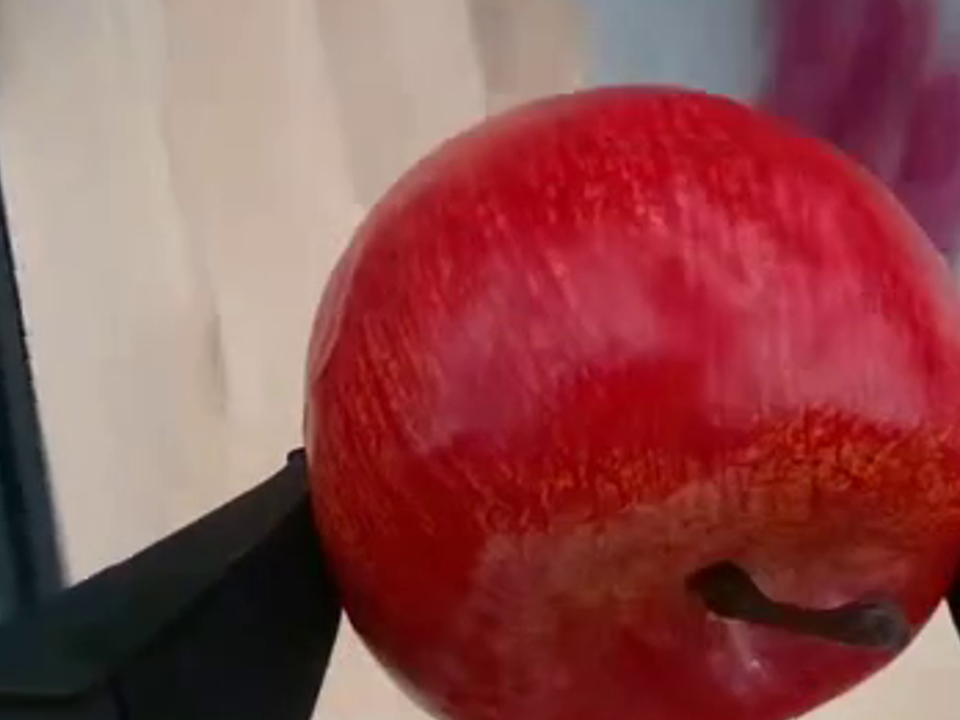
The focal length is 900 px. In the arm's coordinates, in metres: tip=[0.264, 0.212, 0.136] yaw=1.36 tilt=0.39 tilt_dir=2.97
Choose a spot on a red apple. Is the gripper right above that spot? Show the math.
Red apple: at (649, 412)
Spot straight below the gripper: (654, 482)
Offset right in the image ~ -0.002 m
Offset up in the image ~ 0.011 m
Image right, in the arm's axes = (cos(yaw), sin(yaw)) = (cos(1.36), sin(1.36)) = (0.209, 0.978)
Image up, in the arm's axes = (-sin(yaw), cos(yaw)) = (-0.978, 0.209)
Move = offset right * image right + offset up * image up = -0.002 * (0.209, 0.978) + 0.011 * (-0.978, 0.209) = (-0.011, 0.000) m
Target = tip + move = (0.264, 0.212) + (-0.011, 0.000) = (0.253, 0.212) m
Distance to move = sqrt((-0.011)**2 + 0.000**2) = 0.011 m
Lined up (within 0.02 m)? 0.011 < 0.02, so yes
